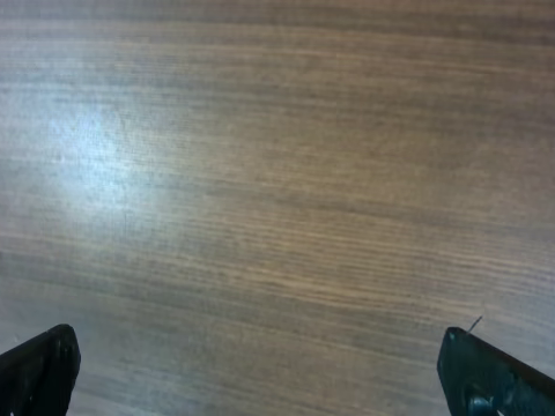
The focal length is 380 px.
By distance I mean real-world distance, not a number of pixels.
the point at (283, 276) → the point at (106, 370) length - 124 millimeters.
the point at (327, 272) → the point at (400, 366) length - 63 millimeters.
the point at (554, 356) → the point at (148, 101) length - 260 millimeters.
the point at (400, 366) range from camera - 203 millimeters.
